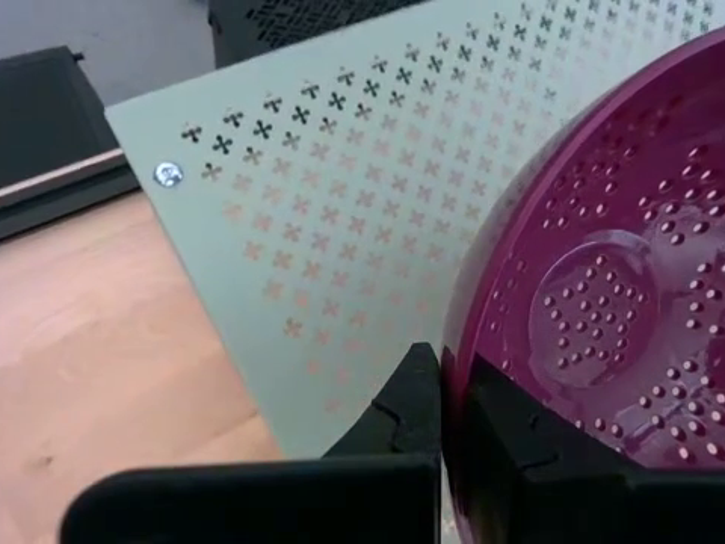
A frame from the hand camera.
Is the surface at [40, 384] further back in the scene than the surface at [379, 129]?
Yes
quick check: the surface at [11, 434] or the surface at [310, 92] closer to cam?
The surface at [310, 92]
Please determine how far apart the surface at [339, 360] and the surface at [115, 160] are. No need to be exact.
Approximately 205 millimetres
